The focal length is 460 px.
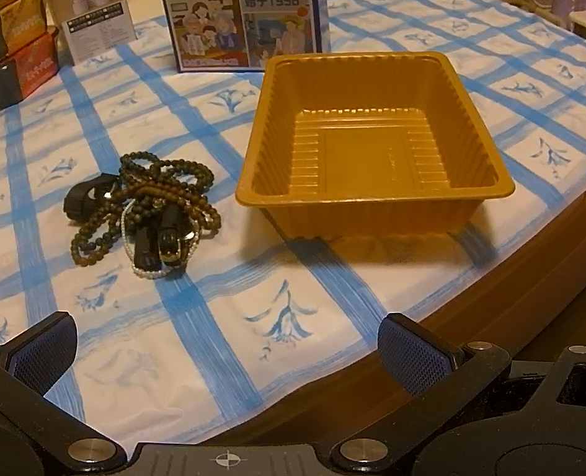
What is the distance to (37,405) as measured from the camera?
2.49 inches

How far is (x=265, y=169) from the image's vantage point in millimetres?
395

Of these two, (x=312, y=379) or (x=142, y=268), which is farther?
(x=142, y=268)

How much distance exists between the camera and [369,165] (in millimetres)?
464

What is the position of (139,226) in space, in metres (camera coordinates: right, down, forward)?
(-0.139, -0.010, 0.405)

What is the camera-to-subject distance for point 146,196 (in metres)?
0.42

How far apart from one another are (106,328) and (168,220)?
0.11m

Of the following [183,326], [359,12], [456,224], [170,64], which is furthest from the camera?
[359,12]

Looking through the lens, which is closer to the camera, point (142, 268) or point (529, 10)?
point (142, 268)

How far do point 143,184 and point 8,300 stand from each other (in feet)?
0.58

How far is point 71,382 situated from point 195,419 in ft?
0.33

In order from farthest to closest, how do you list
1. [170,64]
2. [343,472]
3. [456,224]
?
1. [170,64]
2. [456,224]
3. [343,472]

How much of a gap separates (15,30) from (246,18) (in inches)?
16.26

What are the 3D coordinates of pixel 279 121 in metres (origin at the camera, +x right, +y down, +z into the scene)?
(-0.013, -0.119, 0.465)

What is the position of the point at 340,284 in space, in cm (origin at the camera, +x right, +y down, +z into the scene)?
(3.7, 3.6, 36.4)

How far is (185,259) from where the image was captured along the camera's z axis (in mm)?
381

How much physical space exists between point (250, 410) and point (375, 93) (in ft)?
1.28

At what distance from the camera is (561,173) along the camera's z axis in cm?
43.7

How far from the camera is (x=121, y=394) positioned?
0.30m

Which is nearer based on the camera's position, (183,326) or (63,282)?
(183,326)

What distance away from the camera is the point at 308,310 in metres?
0.35

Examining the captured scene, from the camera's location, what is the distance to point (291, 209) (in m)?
0.36

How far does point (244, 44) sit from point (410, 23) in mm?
335
